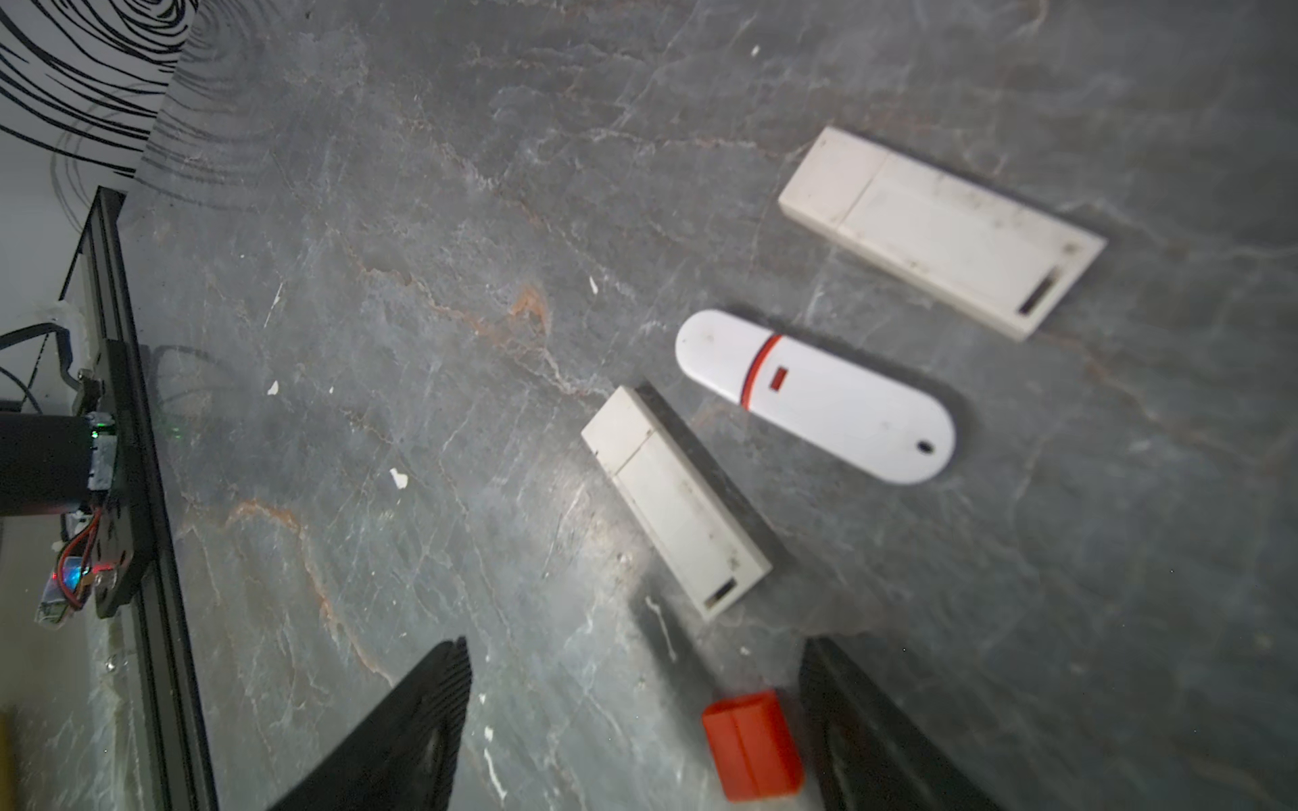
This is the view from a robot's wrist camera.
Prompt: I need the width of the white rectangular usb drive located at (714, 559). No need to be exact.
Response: Approximately 2 centimetres.

